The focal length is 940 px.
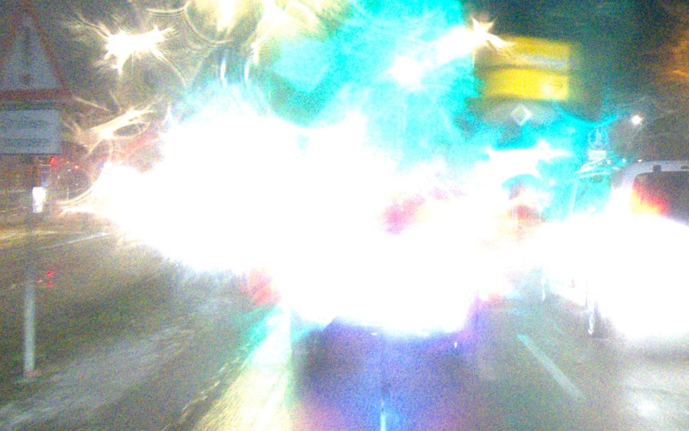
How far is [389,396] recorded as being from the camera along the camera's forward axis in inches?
307

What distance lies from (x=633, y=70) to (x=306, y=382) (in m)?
22.6

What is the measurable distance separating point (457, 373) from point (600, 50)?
2603cm

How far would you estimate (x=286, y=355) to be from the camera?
7.92m

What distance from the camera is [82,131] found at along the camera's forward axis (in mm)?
6470

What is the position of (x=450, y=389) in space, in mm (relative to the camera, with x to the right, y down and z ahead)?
(879, 1381, 7814)

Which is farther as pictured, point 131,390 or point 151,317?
point 151,317

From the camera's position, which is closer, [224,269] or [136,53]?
[136,53]

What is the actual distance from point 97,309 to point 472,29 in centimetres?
2372

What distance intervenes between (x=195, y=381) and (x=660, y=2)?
23.8 metres

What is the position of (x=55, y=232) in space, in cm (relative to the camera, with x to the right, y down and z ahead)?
(-828, 44, 2802)

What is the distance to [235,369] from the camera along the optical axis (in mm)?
7905

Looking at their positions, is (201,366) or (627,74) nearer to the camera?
(201,366)

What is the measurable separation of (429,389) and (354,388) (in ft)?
2.06

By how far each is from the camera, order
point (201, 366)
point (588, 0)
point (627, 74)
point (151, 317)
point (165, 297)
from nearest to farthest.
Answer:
1. point (201, 366)
2. point (151, 317)
3. point (165, 297)
4. point (627, 74)
5. point (588, 0)

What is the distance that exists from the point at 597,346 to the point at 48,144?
516 centimetres

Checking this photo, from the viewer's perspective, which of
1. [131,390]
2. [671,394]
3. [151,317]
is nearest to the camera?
[131,390]

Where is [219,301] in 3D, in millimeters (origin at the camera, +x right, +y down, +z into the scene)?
(-1432, 945, 11053)

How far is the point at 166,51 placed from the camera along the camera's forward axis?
6.52 meters

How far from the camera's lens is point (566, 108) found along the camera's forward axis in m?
32.2

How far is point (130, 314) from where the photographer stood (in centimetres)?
1014

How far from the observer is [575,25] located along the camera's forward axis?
31829 millimetres

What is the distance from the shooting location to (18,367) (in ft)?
22.5
